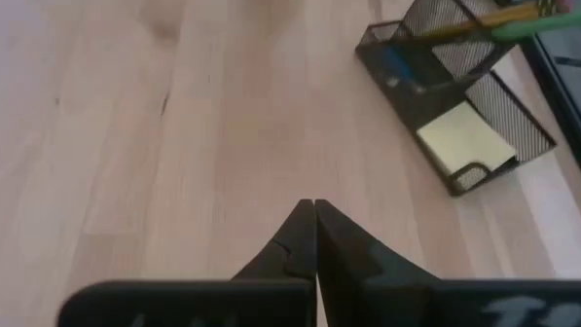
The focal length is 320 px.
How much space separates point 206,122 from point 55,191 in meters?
0.130

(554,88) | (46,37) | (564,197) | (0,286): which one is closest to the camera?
(0,286)

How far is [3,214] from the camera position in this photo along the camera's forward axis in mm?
224

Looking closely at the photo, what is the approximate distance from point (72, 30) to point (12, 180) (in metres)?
0.158

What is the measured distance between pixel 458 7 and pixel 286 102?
7.55 inches

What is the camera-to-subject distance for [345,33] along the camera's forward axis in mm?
388

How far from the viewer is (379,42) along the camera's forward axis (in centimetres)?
36.3

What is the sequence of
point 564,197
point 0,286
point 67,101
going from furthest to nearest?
1. point 564,197
2. point 67,101
3. point 0,286

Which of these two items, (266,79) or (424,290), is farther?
(266,79)

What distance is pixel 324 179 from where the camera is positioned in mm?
294

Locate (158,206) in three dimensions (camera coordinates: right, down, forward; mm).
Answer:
(-105, 34, 250)

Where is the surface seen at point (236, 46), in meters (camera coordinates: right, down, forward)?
(-0.059, -0.127, 0.340)

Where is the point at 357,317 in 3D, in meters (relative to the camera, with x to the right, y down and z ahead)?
(0.014, 0.031, 0.064)

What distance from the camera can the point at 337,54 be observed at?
0.369 metres

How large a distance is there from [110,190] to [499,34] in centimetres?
36.5

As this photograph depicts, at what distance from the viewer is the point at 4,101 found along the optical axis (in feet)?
0.848

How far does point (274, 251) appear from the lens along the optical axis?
0.222 feet

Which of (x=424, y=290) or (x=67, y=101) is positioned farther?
(x=67, y=101)

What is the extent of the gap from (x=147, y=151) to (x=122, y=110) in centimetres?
4.7

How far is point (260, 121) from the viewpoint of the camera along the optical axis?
1.005ft

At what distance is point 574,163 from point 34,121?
0.563 meters

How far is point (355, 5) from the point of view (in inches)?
16.36
